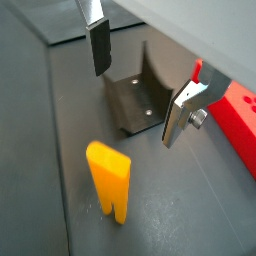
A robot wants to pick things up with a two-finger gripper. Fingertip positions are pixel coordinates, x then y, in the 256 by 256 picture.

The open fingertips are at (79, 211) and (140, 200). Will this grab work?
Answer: No

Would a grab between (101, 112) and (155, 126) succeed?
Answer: No

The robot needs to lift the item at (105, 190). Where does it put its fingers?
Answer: [[91, 212], [124, 146]]

